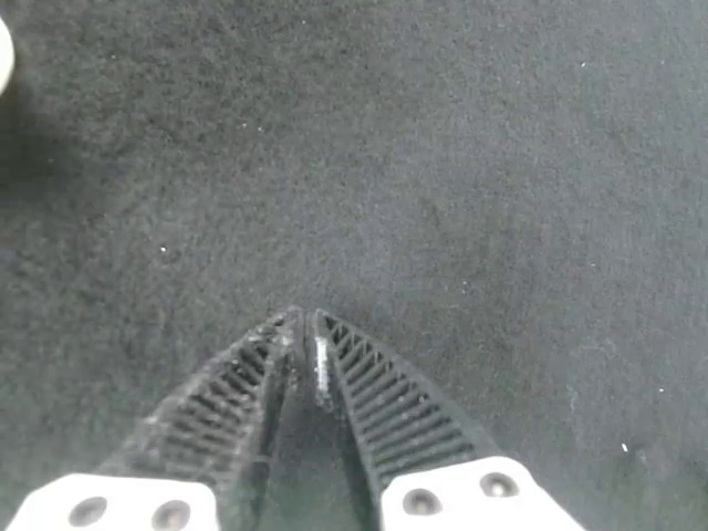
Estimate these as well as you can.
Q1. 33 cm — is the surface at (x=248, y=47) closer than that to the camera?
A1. yes

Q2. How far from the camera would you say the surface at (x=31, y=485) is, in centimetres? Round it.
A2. approx. 12 cm

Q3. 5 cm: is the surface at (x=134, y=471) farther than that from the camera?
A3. yes

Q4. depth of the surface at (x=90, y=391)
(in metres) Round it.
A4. approx. 0.13 m

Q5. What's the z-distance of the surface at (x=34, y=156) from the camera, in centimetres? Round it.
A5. approx. 13 cm

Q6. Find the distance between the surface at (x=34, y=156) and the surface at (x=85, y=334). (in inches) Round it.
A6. approx. 2 in

